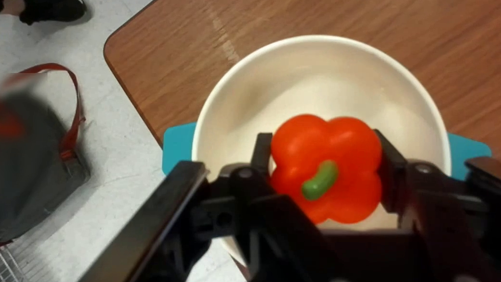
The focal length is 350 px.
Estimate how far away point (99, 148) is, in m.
1.02
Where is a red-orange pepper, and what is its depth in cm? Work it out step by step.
Position in the image: (325, 152)
Edge pixels: (275, 169), (377, 169)
Apparent size = 377 - 275 = 102 px
True size ~ 3.9 cm
Depth = focal length * true size / apparent size = 350 * 3.9 / 102 = 13.4 cm
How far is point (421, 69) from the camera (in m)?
0.21
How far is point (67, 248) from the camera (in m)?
1.04
